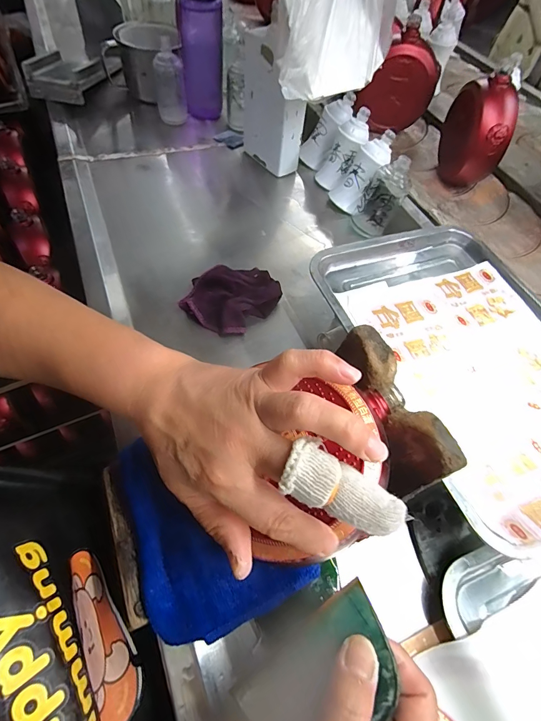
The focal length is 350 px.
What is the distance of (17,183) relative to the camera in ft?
2.259

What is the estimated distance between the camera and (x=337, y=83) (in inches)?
18.06

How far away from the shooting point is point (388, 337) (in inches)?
15.05

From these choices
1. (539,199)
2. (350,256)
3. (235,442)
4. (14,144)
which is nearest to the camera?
(235,442)

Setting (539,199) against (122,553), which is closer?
(122,553)

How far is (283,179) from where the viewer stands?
0.639 meters

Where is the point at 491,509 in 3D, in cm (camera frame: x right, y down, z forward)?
(18.1, 12.2, 28.7)

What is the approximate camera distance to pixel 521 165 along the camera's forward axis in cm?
62.5

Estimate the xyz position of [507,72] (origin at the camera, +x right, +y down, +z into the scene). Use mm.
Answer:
(329, -401, 488)

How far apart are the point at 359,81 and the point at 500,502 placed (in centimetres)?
54.1

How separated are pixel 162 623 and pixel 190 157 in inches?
27.42

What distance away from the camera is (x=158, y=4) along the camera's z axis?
2.637ft

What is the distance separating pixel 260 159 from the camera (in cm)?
63.5

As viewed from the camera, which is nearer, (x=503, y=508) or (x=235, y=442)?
(x=235, y=442)

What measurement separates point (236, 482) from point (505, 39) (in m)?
1.261

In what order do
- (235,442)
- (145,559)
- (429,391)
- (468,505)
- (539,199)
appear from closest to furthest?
(235,442) < (145,559) < (468,505) < (429,391) < (539,199)

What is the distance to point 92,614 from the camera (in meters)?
0.284

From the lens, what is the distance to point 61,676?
0.626ft

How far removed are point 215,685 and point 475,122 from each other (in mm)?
726

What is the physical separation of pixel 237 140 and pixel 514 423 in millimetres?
652

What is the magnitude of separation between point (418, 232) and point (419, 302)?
0.372 ft

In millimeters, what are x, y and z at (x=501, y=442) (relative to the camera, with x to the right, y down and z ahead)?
(218, 77, 331)
